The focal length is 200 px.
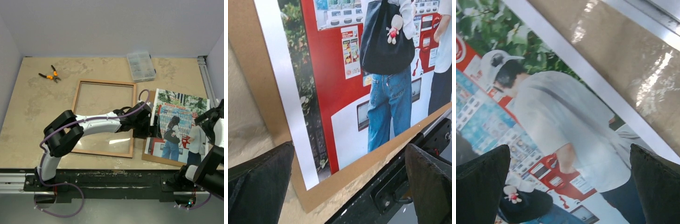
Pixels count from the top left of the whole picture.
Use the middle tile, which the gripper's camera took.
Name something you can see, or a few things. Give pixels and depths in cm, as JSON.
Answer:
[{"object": "board", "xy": [253, 84], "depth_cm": 14.2}]

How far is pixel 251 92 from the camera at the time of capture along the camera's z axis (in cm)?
14.5

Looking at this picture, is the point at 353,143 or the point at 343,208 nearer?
the point at 353,143

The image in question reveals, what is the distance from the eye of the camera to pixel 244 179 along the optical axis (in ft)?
0.285

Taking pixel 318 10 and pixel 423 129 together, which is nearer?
pixel 318 10

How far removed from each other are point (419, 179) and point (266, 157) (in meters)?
0.086

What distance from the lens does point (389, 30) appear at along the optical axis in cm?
19.1

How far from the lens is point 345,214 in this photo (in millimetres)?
270

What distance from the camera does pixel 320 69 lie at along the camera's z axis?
0.166m

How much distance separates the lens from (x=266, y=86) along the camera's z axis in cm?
14.8

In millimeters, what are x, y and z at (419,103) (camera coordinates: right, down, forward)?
(110, -13, 269)

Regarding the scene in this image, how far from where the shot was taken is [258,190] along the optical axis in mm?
98

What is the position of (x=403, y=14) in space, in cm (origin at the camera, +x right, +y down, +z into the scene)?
(6.3, -9.7, 19.4)

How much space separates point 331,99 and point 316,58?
0.039 meters

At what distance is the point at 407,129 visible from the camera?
0.274 meters

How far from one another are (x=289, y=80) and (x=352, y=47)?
0.062m

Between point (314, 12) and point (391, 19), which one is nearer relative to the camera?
point (314, 12)

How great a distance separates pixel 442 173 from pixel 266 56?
12.8 cm
